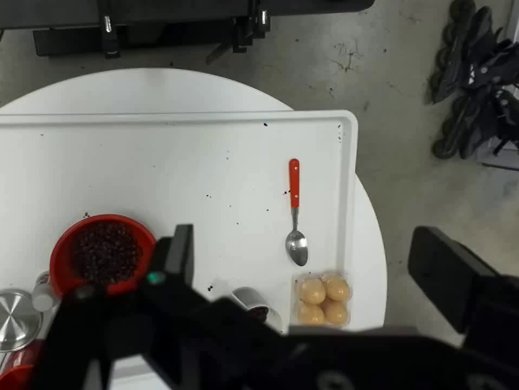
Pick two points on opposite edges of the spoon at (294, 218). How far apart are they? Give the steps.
Physical size ≈ 19.3 cm
Edge pixels: (292, 159), (297, 264)
Apparent size = √((297 - 292)² + (264 - 159)²) = 105 px
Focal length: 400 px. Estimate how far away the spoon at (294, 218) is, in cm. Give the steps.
Depth = focal length × physical size / apparent size = 400 × 19.3 / 105 = 73.5 cm
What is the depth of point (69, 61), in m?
1.21
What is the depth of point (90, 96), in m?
0.59
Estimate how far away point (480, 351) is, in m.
0.08
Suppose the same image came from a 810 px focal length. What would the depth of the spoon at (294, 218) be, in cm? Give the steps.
Depth = focal length × physical size / apparent size = 810 × 19.3 / 105 = 148.9 cm
